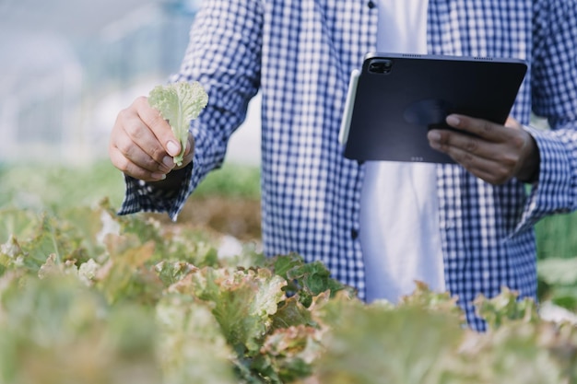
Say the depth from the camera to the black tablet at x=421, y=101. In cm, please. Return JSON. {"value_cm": 143.2}
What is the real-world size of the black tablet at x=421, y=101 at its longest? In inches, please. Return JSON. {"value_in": 10.3}
